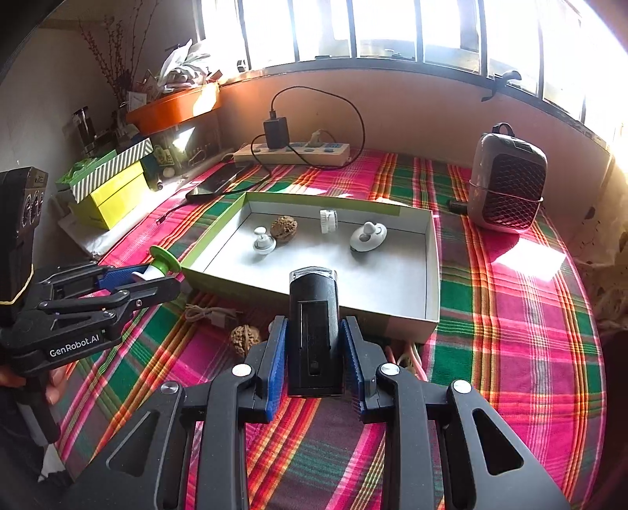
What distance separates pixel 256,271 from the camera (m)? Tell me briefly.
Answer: In this image, the depth of pixel 256,271 is roughly 0.252 m.
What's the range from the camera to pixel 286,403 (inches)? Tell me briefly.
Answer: The depth of pixel 286,403 is 6.1 in.
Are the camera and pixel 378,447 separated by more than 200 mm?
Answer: no
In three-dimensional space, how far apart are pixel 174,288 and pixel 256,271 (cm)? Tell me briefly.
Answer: The 3D distance between pixel 174,288 and pixel 256,271 comes to 10.5 cm.
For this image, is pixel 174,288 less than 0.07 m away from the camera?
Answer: no
